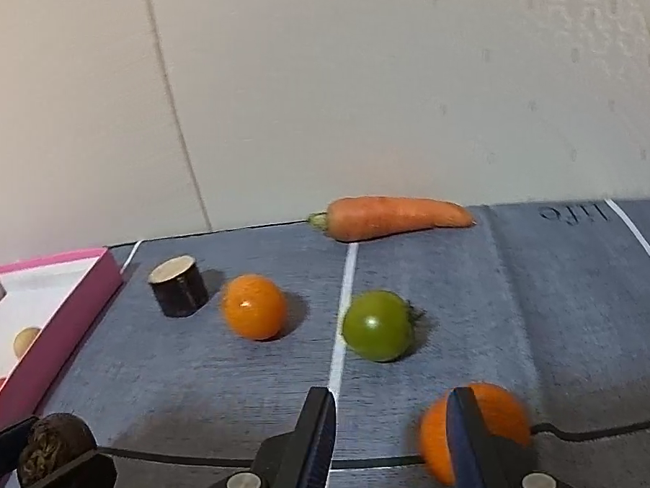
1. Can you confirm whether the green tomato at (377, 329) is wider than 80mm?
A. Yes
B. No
B
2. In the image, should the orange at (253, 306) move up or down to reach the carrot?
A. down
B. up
B
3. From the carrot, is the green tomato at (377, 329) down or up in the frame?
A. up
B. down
B
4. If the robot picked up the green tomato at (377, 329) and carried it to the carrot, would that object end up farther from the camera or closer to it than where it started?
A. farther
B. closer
A
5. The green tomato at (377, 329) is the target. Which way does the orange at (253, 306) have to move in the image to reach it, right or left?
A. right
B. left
A
